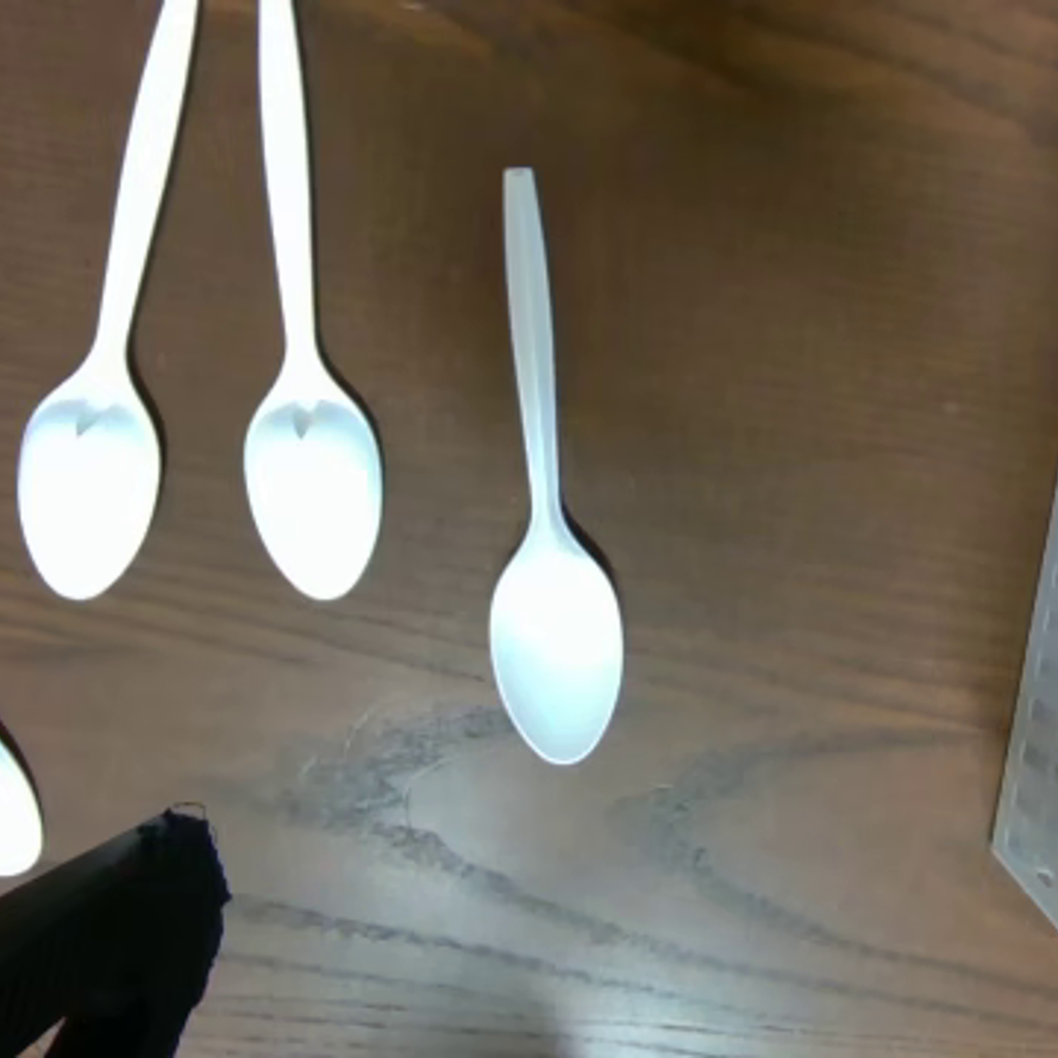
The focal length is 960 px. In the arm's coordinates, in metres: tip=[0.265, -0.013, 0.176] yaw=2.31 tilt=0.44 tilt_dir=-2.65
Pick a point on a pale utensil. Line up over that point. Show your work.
Pale utensil: pixel (553, 630)
Spot straight below the gripper: (581, 625)
Offset right in the image ≈ -0.008 m
Offset up in the image ≈ -0.002 m
Image right, in the arm's axes = (cos(yaw), sin(yaw)) = (cos(2.31), sin(2.31)) = (-0.674, 0.739)
Image up, in the arm's axes = (-sin(yaw), cos(yaw)) = (-0.739, -0.674)
Move = offset right * image right + offset up * image up = -0.008 * (-0.674, 0.739) + (-0.002) * (-0.739, -0.674) = (0.007, -0.005) m
Target = tip + move = (0.265, -0.013) + (0.007, -0.005) = (0.272, -0.018) m
Distance to move = sqrt(0.007^2 + (-0.005)^2) = 0.009 m
Lined up before moving (within 0.02 m)? 0.009 < 0.02, so yes
